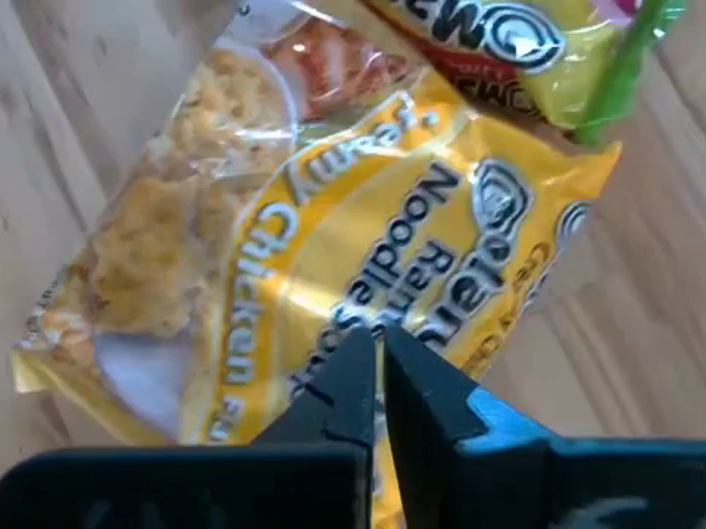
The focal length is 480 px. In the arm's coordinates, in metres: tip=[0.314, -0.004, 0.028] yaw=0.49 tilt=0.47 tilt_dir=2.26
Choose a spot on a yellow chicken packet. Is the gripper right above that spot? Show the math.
Yellow chicken packet: pixel (300, 265)
Spot straight below the gripper: (383, 336)
Error right in the image ~ -0.020 m
Error up in the image ~ 0.018 m
Image right, in the arm's axes = (cos(yaw), sin(yaw)) = (cos(0.49), sin(0.49)) = (0.882, 0.471)
Image up, in the arm's axes = (-sin(yaw), cos(yaw)) = (-0.471, 0.882)
Move = error right * image right + error up * image up = -0.020 * (0.882, 0.471) + 0.018 * (-0.471, 0.882) = (-0.026, 0.006) m
Target = tip + move = (0.314, -0.004) + (-0.026, 0.006) = (0.288, 0.002) m
Distance to move = sqrt((-0.026)**2 + 0.006**2) = 0.027 m
Lined up (within 0.02 m)? 0.027 >= 0.02, so no
